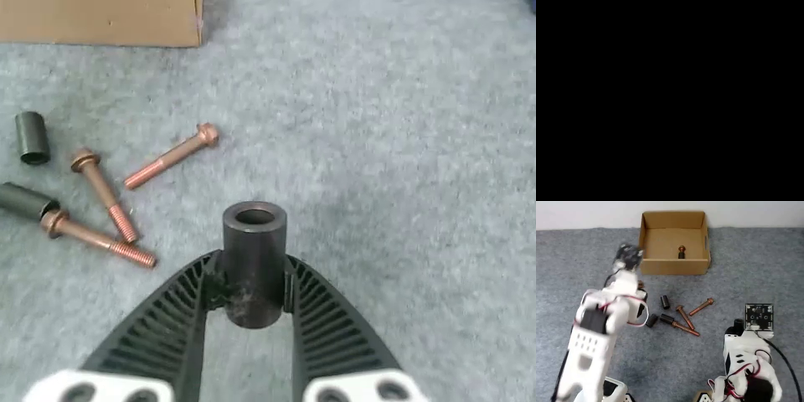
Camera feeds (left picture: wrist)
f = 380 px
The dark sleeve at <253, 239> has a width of 2.1 cm.
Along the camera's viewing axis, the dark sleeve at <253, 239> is 11.3 cm out.
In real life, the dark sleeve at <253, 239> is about 4.2 cm long.
